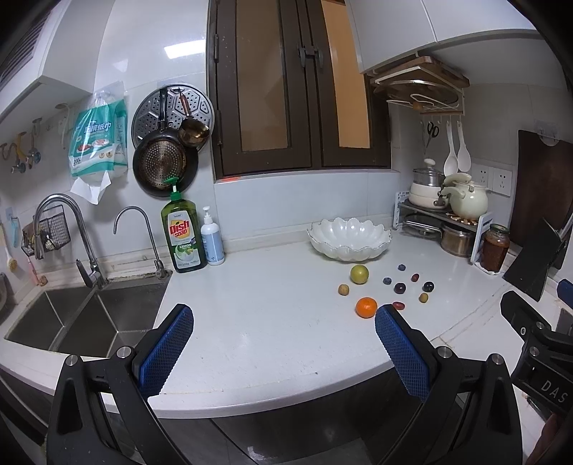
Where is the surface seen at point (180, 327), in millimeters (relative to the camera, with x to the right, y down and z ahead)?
(-50, 41, 93)

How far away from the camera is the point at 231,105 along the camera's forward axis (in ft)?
2.191

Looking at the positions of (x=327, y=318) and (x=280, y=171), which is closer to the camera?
(x=327, y=318)

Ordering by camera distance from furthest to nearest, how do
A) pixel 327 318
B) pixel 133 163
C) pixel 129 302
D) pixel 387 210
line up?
1. pixel 387 210
2. pixel 129 302
3. pixel 133 163
4. pixel 327 318

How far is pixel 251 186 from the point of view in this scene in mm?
732

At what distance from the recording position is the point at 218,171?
745 mm

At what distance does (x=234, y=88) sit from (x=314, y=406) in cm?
94.8

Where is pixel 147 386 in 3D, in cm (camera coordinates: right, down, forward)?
(-5.1, 5.4, 5.7)

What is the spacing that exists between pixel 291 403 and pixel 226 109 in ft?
2.823

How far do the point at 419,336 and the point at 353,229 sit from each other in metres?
0.771

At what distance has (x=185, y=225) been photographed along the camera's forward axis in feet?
1.996

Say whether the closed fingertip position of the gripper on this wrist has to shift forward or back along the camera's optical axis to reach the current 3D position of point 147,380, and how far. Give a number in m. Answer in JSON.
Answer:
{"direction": "back", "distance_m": 0.072}

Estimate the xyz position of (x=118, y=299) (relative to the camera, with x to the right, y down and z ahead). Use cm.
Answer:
(-60.0, 20.5, 61.2)

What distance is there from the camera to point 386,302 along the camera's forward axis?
46.1 cm

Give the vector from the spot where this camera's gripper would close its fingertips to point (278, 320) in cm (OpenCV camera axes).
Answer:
(-1.2, 12.8, 31.3)

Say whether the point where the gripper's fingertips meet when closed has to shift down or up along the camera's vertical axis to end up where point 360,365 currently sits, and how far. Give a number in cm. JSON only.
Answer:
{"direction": "down", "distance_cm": 17.2}

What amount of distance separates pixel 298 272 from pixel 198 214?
390mm

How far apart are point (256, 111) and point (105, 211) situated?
677mm

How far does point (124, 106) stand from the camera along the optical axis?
0.484m

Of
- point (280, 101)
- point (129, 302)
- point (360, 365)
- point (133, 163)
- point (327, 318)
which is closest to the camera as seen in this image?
point (360, 365)

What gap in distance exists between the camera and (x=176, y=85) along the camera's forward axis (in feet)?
1.713

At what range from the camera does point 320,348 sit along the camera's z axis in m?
0.364

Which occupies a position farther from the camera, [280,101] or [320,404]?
[280,101]

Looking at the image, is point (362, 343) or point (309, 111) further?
point (309, 111)

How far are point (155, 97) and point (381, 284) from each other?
89.9cm

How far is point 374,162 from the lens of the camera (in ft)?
2.887

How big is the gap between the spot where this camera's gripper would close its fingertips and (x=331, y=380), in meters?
0.258
